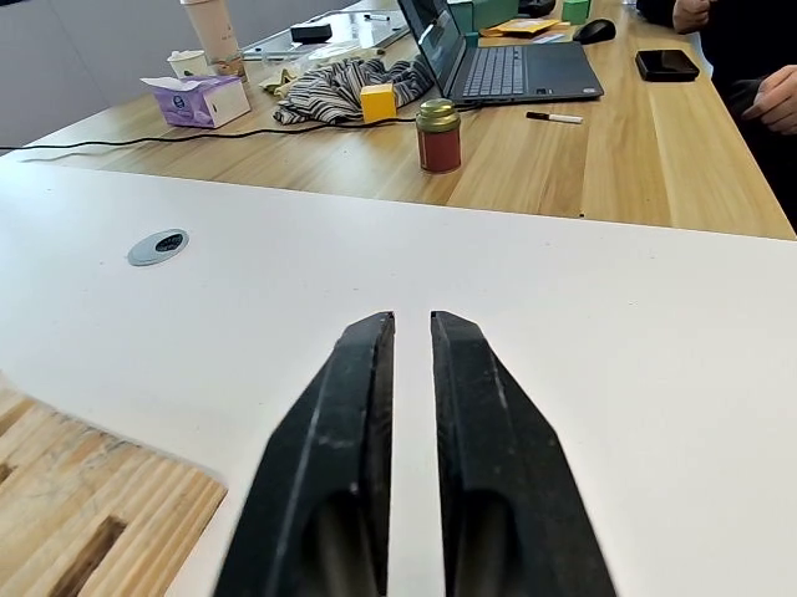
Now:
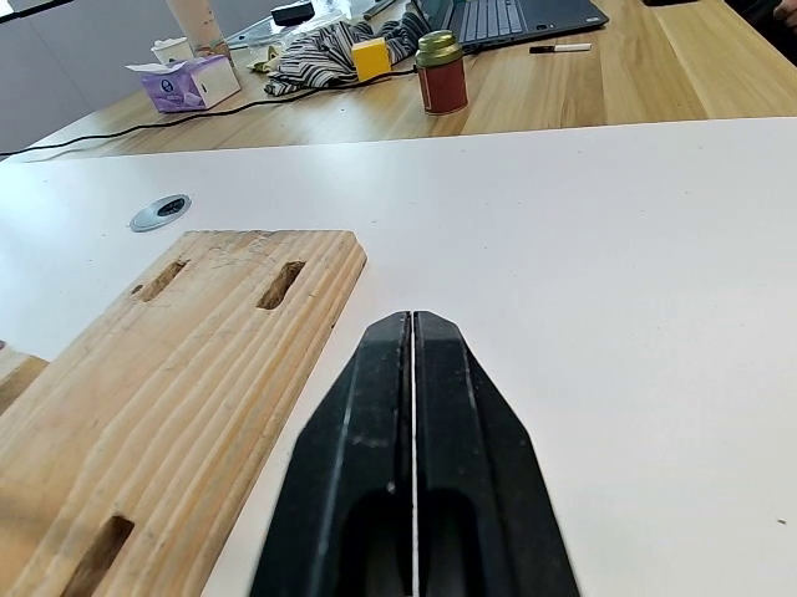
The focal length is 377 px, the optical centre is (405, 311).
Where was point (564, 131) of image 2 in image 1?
[540, 217]
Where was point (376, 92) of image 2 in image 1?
[379, 136]
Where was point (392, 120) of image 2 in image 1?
[390, 171]
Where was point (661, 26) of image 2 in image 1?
[651, 107]
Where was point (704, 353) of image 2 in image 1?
[618, 471]
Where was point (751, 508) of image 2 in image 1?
out of view
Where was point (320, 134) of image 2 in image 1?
[321, 177]
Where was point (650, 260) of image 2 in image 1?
[591, 369]
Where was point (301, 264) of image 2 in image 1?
moved
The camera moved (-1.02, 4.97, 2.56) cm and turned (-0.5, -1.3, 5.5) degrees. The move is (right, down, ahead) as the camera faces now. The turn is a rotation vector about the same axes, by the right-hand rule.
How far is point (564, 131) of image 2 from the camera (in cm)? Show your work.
Match in image 1: (540, 217)
Lens distortion: small
Corrected for the turn = (540, 217) rotated by (0.5, 1.3, -5.5) degrees = (540, 200)
Shift in y = 200 - 131 = 69 px
Pixels from centre = 200 - 311 = -111 px
Depth = (focal length × move down - pixels from centre × move ahead) / shift = (377 × 4.97 - (-111) × 2.56) / 69 = (1873.69 - (-284.16)) / 69 = 2157.85 / 69 = 31.3 cm
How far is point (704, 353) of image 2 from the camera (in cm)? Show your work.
Match in image 1: (618, 471)
Lens distortion: small
Corrected for the turn = (618, 471) rotated by (0.5, 1.3, -5.5) degrees = (643, 448)
Shift in y = 448 - 353 = 95 px
Pixels from centre = 448 - 311 = 137 px
Depth = (focal length × move down - pixels from centre × move ahead) / shift = (377 × 4.97 - 137 × 2.56) / 95 = (1873.69 - 350.72) / 95 = 1522.97 / 95 = 16.0 cm
